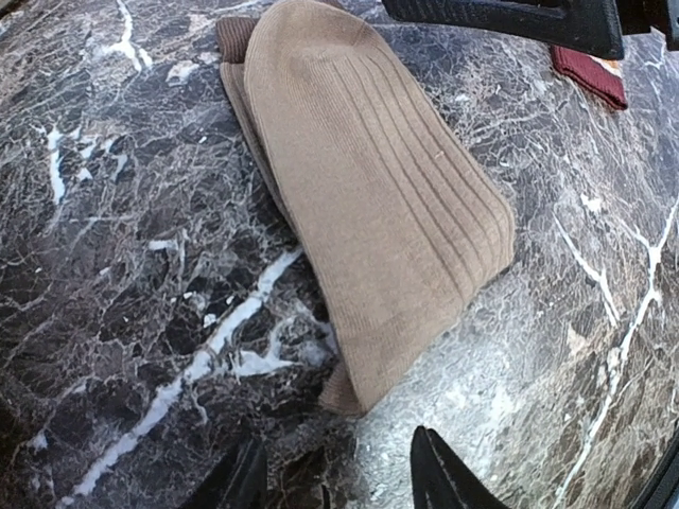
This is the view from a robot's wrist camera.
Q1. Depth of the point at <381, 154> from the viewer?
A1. approx. 13.3 centimeters

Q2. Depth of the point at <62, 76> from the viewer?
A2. approx. 13.2 centimeters

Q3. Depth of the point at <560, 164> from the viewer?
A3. approx. 16.9 centimeters

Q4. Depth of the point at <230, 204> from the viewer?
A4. approx. 13.2 centimeters

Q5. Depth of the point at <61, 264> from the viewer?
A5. approx. 11.5 centimeters

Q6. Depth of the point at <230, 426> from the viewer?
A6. approx. 11.3 centimeters

